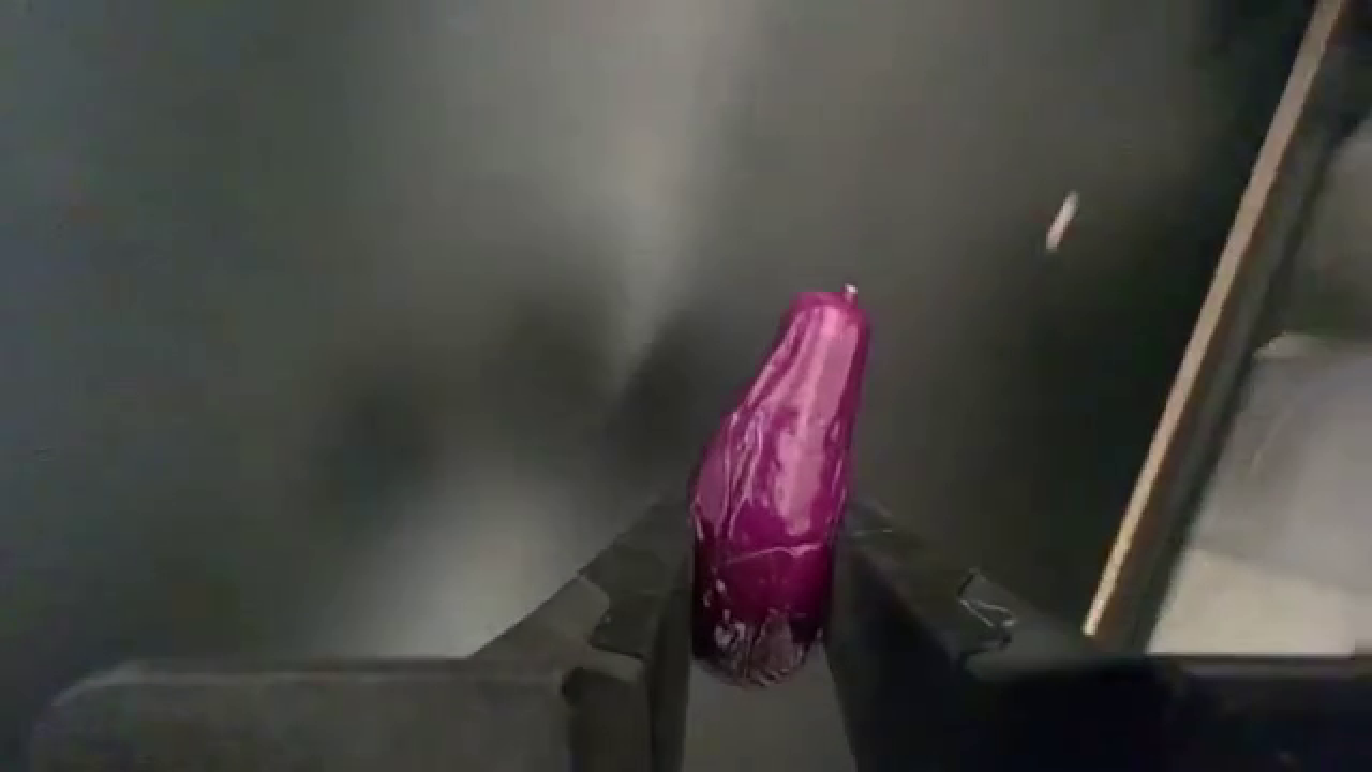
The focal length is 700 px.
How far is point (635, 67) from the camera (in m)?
0.15
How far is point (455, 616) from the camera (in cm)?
15.5
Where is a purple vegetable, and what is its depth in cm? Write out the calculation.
Location: (768, 492)
Edge pixels: (699, 472), (845, 492)
Size in the image = sqrt((845 - 699)**2 + (492 - 472)**2) = 147 px
Actual size ~ 1.9 cm
Distance = focal length * actual size / size in the image = 700 * 1.9 / 147 = 9.0 cm
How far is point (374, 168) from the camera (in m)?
0.14
